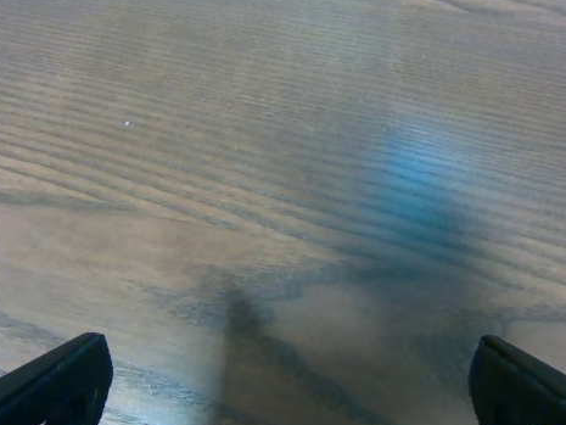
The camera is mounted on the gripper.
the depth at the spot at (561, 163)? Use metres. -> Estimated at 0.201 metres.
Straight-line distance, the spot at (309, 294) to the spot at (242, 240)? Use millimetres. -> Looks like 40 millimetres.
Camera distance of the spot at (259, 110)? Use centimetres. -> Its depth is about 22.0 centimetres.
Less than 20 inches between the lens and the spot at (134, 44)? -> Yes
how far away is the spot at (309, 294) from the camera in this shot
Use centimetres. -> Looks like 17.6 centimetres.
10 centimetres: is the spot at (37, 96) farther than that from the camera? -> Yes
